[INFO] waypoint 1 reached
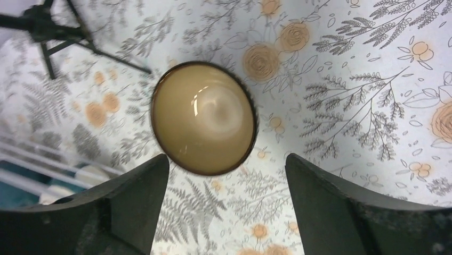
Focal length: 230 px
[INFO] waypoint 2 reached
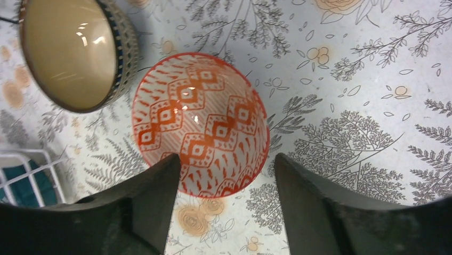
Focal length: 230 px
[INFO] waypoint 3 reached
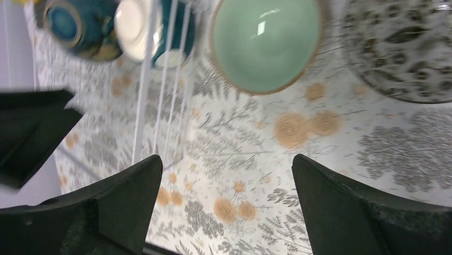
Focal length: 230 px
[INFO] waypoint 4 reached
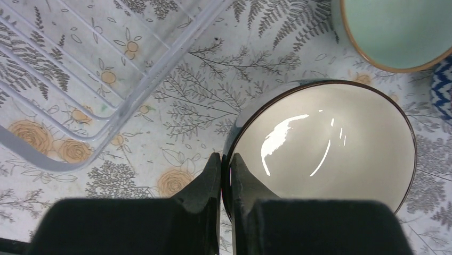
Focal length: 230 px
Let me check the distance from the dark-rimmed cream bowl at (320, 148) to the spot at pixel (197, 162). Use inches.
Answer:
5 inches
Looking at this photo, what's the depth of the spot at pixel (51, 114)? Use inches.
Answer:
8 inches
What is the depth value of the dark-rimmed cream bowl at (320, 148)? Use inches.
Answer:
7 inches
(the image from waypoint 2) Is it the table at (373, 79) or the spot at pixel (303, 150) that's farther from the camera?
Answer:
the spot at pixel (303, 150)
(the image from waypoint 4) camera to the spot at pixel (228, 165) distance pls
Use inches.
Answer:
5 inches
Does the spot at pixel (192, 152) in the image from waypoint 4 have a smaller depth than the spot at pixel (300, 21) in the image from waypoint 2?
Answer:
nope
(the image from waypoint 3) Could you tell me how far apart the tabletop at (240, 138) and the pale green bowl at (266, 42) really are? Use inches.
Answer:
5 inches
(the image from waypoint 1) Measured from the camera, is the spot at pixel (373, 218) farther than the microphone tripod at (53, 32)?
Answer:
nope
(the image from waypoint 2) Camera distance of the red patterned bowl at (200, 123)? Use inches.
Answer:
9 inches
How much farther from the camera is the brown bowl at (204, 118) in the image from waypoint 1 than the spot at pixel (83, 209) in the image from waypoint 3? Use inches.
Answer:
8 inches
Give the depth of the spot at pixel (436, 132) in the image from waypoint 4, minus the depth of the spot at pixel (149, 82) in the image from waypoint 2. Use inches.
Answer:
3 inches
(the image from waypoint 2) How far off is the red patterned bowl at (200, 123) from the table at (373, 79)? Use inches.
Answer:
6 inches
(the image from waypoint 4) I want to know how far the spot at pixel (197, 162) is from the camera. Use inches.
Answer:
10 inches
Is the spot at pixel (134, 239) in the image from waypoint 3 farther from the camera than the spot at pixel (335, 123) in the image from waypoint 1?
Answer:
nope
